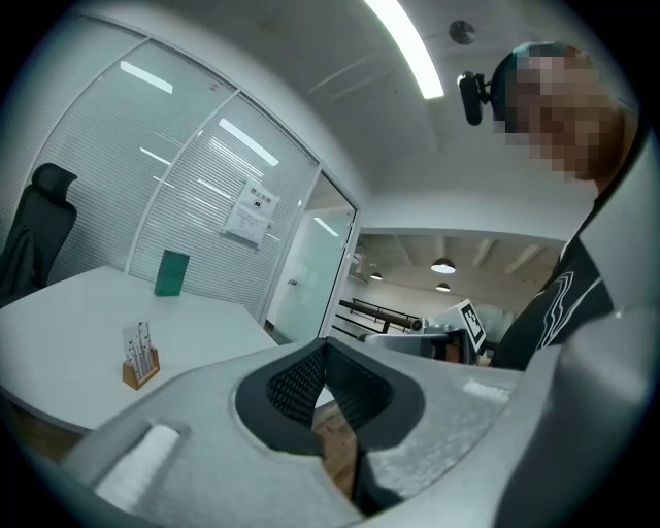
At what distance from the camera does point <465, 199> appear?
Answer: 5 ft
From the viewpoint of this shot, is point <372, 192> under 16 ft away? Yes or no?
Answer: Yes
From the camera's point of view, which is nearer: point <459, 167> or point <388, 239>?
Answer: Point <459, 167>
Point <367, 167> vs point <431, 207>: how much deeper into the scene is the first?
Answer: 2 ft
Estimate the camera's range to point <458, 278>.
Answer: 16 ft
